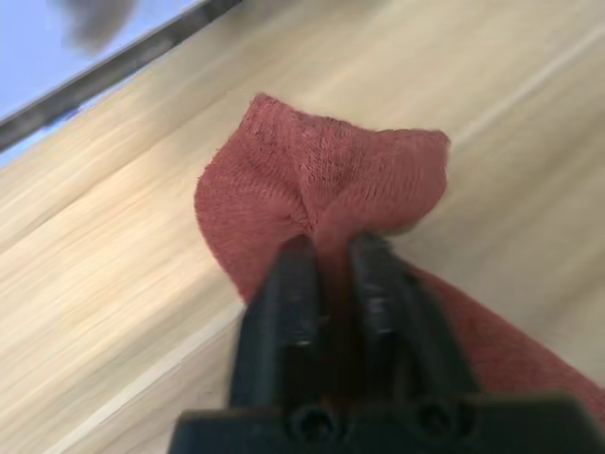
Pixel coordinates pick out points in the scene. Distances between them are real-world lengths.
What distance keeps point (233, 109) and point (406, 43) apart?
7.3cm

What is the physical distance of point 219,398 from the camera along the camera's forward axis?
101 millimetres

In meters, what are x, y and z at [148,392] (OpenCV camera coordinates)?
(-0.046, 0.050, 0.109)

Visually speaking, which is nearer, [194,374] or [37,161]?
[194,374]

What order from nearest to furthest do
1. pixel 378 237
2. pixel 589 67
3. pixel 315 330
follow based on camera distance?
pixel 315 330, pixel 378 237, pixel 589 67

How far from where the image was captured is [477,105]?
0.437ft

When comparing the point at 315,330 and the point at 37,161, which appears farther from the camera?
the point at 37,161

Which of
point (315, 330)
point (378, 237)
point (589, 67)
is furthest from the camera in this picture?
point (589, 67)

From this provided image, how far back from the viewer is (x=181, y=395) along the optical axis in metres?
0.107

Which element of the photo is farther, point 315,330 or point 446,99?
point 446,99

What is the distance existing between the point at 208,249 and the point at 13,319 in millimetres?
72

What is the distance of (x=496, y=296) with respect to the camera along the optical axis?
0.349 ft

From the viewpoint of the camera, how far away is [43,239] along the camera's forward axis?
13.4 cm

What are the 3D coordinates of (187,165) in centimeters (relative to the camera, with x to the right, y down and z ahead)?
(-4.2, -2.2, 13.5)

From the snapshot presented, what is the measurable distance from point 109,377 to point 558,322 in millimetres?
132

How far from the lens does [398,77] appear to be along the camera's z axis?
142mm

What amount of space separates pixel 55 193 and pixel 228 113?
74 mm

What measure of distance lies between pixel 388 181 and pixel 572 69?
0.092m

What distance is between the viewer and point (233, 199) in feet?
0.381

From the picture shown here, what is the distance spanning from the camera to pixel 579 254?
110 mm

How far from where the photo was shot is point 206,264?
11.7cm

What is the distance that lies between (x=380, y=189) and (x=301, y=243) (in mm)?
27

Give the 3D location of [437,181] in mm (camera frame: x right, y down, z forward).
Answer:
(40, -13, 111)
